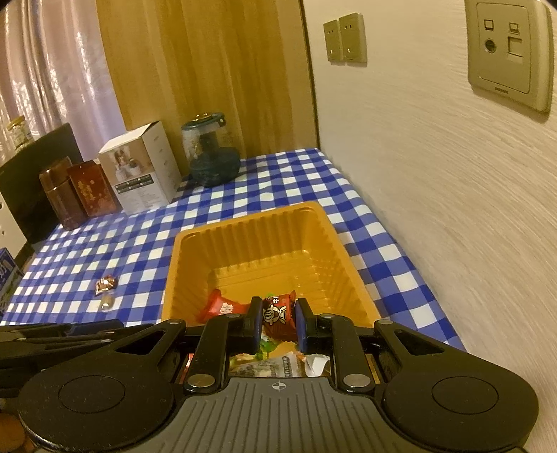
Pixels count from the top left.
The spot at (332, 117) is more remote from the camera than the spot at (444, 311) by 0.290 m.
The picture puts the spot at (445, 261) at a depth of 0.265 m.
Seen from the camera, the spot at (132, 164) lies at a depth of 0.525 m.
